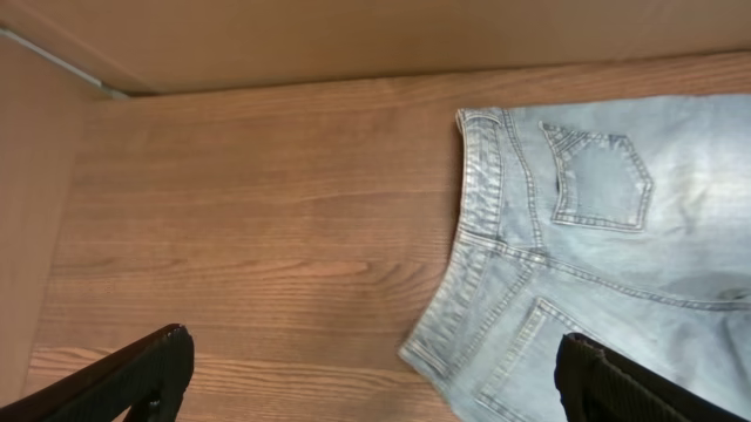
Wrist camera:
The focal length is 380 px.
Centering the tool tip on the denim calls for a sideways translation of 25.2 centimetres right.
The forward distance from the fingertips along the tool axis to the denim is 29.2 centimetres.
